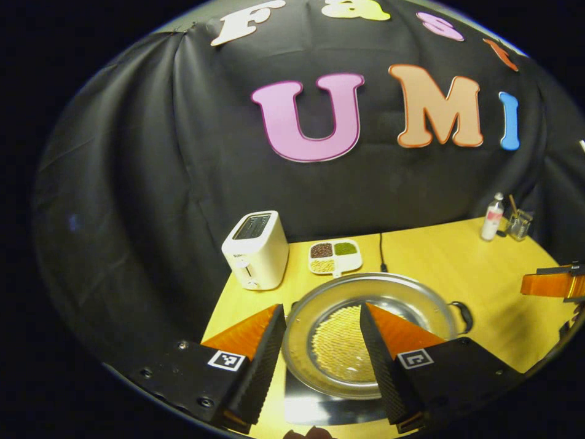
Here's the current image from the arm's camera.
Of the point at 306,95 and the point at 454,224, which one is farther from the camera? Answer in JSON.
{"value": "point at 454,224"}

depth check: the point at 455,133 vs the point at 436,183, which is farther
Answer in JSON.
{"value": "point at 436,183"}

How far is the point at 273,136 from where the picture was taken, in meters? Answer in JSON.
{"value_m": 0.501}

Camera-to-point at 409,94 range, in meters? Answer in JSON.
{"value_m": 0.348}

